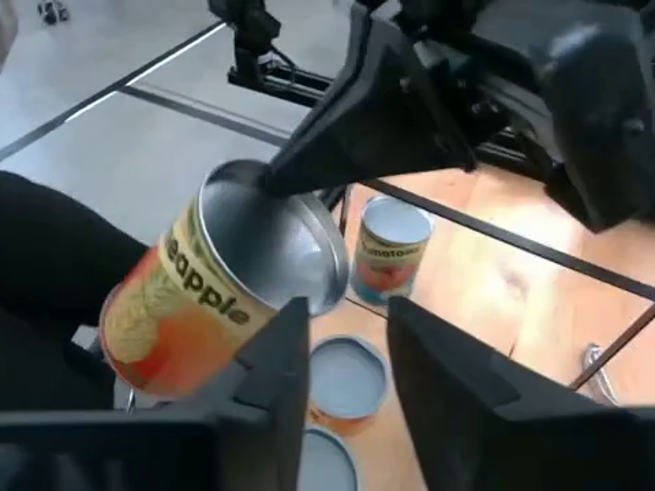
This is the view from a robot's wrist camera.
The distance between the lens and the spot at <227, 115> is 2063mm.
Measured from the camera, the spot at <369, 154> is 172mm away.
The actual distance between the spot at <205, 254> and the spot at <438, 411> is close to 104mm.
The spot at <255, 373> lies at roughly 65mm from the camera.
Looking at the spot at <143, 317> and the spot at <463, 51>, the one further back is the spot at <143, 317>.
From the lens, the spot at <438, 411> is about 74mm away.
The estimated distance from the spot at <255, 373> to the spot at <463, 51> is 123mm.
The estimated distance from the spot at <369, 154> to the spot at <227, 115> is 2038mm.
